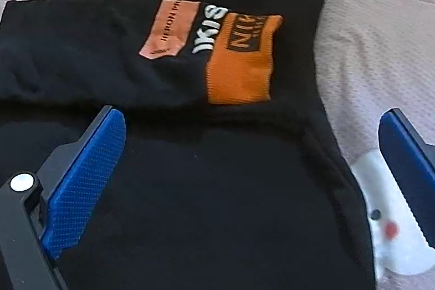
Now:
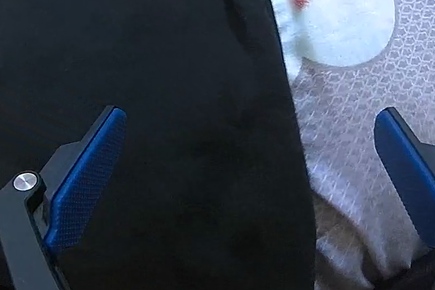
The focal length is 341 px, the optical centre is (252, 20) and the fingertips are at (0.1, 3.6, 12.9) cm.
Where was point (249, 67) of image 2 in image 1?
[351, 272]
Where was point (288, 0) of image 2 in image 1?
[380, 230]
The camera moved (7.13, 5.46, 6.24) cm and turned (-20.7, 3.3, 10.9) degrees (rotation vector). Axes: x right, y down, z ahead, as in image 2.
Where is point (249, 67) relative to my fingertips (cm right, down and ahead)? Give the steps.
In image 1: (351, 272)
Lens distortion: too large to triangulate
Estimated depth ≈ 13.5 cm
Right of the camera = (x - centre x) × depth / focal length = (249 - 252) × 13.5 / 341 = -0.1 cm
Down from the camera = (y - centre y) × depth / focal length = (67 - 20) × 13.5 / 341 = 1.9 cm
Offset = (right, down, depth) - fingertips = (-0.1, 1.9, 13.5) - (0.1, 3.6, 12.9) = (-0.2, -1.7, 0.6) cm
Between the fingers? maybe
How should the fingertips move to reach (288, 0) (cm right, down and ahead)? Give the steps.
In image 1: (380, 230)
Lens distortion: too large to triangulate
Estimated depth ≈ 14.8 cm
Right of the camera = (x - centre x) × depth / focal length = (288 - 252) × 14.8 / 341 = 1.6 cm
Down from the camera = (y - centre y) × depth / focal length = (0 - 20) × 14.8 / 341 = -0.9 cm
Offset = (right, down, depth) - fingertips = (1.6, -0.9, 14.8) - (0.1, 3.6, 12.9) = (1.5, -4.5, 1.9) cm
Between the fingers? no
